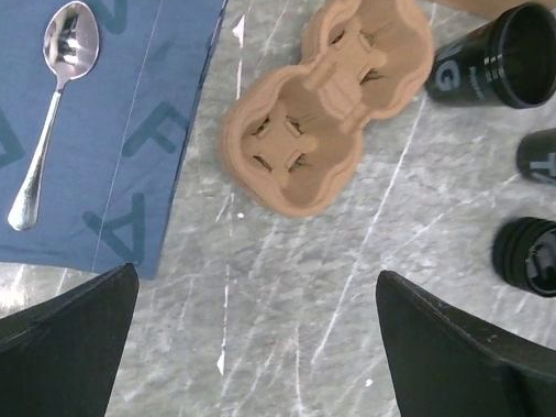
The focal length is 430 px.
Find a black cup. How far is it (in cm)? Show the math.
Location: (491, 72)
Edge pixels: (477, 29), (522, 108)
Apparent span = sqrt((522 - 477)**2 + (108 - 29)**2) = 91 px
Real span ~ 8.4 cm
Depth = focal length * real span / apparent span = 430 * 8.4 / 91 = 39.7 cm
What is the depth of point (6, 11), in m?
0.30
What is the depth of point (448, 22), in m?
0.47
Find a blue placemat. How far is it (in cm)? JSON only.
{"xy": [125, 116], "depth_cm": 34.1}
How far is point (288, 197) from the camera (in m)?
0.35
